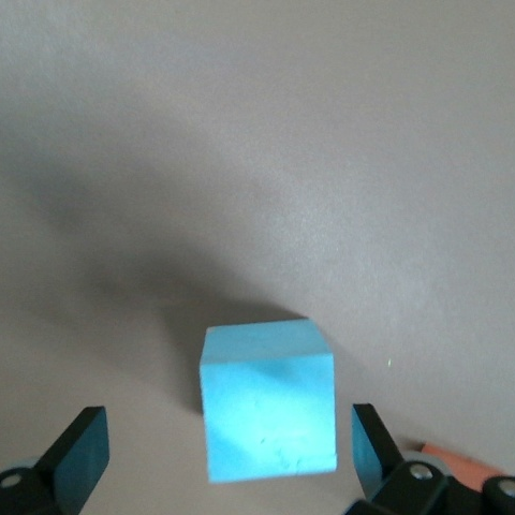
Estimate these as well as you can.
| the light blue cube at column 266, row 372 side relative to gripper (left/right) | Right |
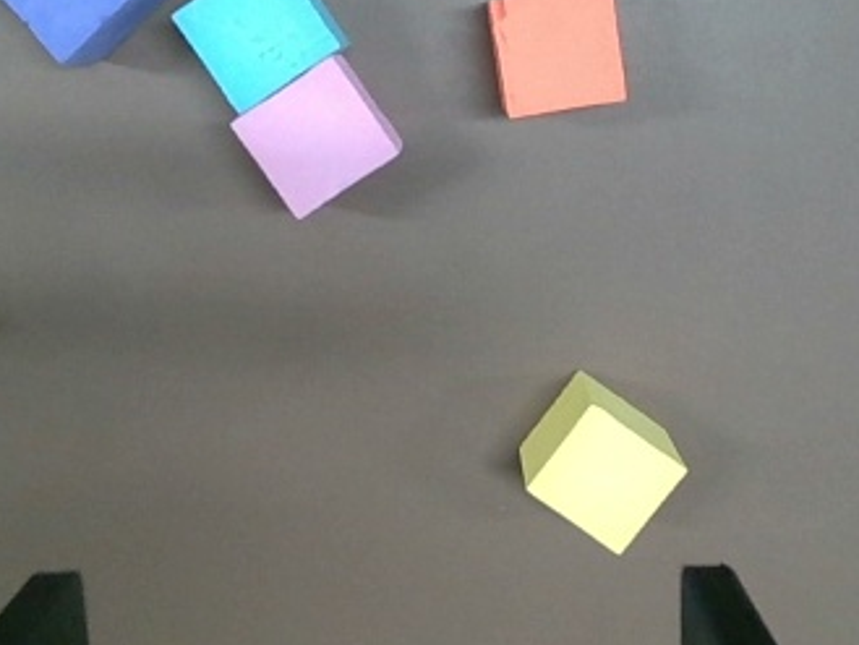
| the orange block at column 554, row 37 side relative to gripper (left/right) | Right |
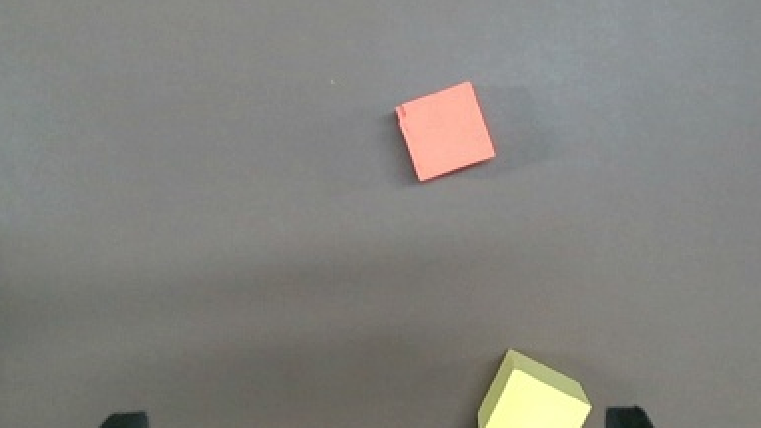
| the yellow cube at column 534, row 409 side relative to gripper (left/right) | Right |
